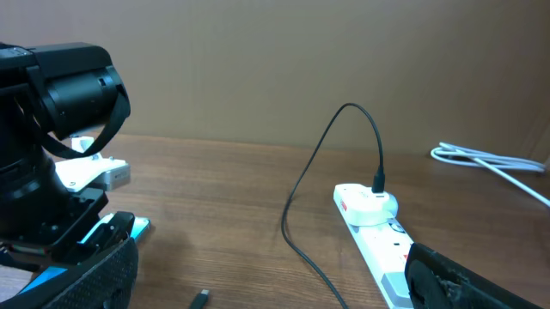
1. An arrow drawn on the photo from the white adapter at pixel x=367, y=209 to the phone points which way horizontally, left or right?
Left.
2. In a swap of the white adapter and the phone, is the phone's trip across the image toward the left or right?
Right.
